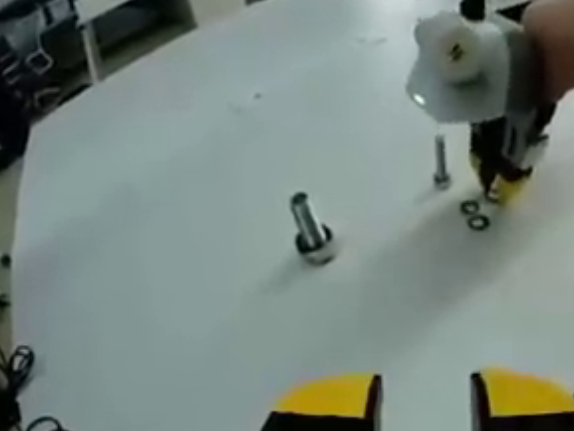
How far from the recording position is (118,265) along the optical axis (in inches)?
18.45

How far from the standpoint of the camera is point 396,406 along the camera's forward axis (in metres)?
0.264

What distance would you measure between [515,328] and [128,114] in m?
0.769

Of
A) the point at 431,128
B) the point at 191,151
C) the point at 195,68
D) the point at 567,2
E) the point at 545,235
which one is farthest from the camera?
the point at 195,68

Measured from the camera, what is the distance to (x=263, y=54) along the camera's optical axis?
791mm

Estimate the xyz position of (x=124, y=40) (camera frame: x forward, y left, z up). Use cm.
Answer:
(461.6, 214.0, 201.5)

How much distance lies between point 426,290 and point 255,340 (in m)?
0.147

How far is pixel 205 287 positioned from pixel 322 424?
33.0 centimetres

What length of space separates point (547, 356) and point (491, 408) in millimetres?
218

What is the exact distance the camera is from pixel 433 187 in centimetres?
39.5

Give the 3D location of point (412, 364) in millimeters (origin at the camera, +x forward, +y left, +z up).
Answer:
(281, -84, -109)

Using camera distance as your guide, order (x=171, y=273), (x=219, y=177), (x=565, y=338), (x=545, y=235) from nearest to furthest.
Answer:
(x=565, y=338)
(x=545, y=235)
(x=171, y=273)
(x=219, y=177)

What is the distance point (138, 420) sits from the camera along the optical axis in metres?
0.321

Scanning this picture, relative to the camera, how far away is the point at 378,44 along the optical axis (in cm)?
67.7

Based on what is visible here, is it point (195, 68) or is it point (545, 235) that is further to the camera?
point (195, 68)

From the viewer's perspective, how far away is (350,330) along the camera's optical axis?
1.043 ft

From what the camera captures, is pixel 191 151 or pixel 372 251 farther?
pixel 191 151

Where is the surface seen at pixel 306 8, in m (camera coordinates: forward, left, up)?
(0.952, -0.024, 0.501)

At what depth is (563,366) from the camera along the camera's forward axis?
23.3 centimetres

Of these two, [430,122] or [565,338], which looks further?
[430,122]

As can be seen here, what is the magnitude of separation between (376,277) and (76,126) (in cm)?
80.5

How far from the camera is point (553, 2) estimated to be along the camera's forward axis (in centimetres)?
20.8

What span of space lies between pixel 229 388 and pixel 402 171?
0.273m
